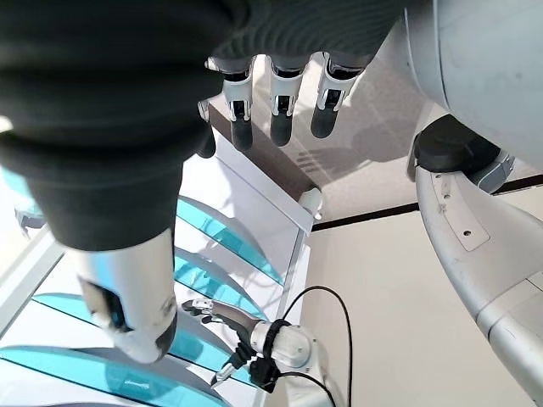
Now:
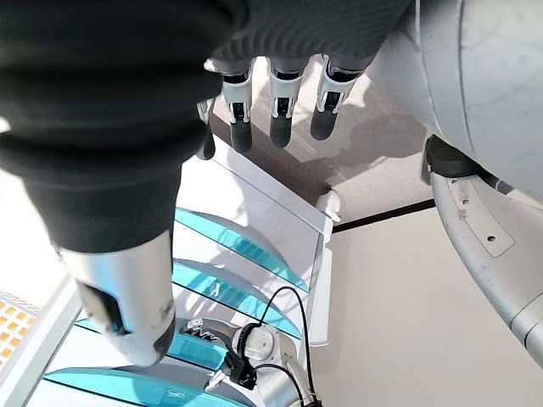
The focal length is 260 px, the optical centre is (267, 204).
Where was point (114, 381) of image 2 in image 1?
[73, 364]
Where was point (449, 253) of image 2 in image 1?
[422, 258]
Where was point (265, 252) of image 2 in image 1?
[247, 244]
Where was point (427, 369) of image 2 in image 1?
[391, 368]
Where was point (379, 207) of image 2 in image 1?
[360, 209]
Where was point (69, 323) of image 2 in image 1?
[26, 298]
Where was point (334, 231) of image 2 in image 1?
[314, 229]
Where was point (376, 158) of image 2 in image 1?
[362, 161]
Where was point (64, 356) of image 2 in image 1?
[16, 332]
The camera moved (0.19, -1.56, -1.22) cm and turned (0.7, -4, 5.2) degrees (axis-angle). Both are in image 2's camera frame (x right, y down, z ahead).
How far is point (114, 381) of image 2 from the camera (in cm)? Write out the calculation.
Same point in image 1: (73, 364)
Lens distortion: small
With the camera's turn undone = (73, 364) rotated by (-0.7, 4, -5.2) degrees = (113, 376)
Disparity in y = 376 − 381 = -5 px, too small to triangulate
Estimated depth ≈ 42.4 cm
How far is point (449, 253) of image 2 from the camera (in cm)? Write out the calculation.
Same point in image 1: (422, 258)
Lens distortion: small
With the camera's turn undone = (422, 258) rotated by (-0.7, 4, -5.2) degrees = (453, 248)
Disparity in y = 248 − 253 = -5 px, too small to triangulate
Estimated depth ≈ 74.3 cm
